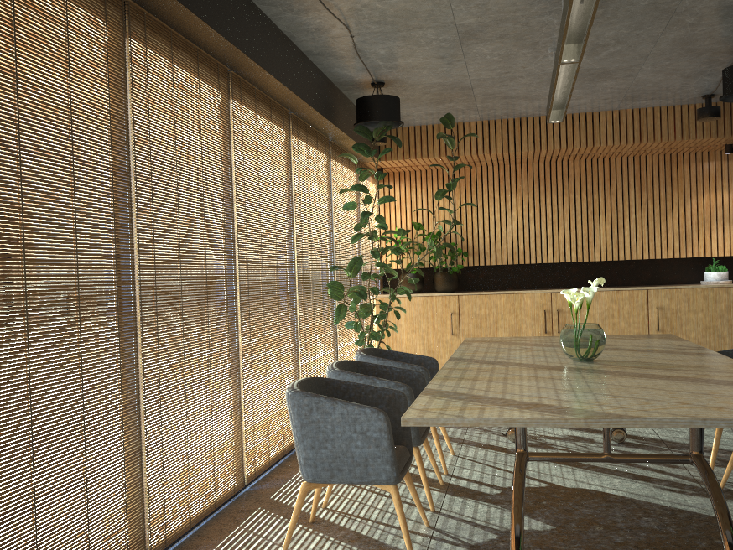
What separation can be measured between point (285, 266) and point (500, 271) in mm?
5119

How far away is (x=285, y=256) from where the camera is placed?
682 centimetres

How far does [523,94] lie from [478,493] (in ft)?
15.8

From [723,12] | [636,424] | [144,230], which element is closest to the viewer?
[636,424]

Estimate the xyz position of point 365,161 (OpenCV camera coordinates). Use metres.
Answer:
(-0.02, -1.51, 9.89)

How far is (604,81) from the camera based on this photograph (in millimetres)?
7883

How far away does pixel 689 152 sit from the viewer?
10.1 m

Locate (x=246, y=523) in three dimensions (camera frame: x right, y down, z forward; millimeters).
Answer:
(-756, 1572, 4669)

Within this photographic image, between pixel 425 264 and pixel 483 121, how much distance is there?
2.32 m

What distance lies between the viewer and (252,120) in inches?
231

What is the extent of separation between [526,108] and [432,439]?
4341 mm

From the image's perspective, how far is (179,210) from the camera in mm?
4527

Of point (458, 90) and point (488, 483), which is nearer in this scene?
point (488, 483)

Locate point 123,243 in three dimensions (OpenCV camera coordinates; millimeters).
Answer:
(-1264, -163, 3865)

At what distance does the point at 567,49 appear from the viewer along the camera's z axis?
462 centimetres

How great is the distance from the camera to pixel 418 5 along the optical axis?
17.9ft

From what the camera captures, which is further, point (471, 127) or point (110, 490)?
point (471, 127)

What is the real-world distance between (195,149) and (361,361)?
6.26 ft

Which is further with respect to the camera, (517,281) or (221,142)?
(517,281)

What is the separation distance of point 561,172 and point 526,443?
7.42 metres

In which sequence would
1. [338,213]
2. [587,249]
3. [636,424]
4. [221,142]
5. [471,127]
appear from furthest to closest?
[587,249]
[471,127]
[338,213]
[221,142]
[636,424]

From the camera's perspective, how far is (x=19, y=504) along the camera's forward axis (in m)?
3.00

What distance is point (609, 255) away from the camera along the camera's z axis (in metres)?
10.4
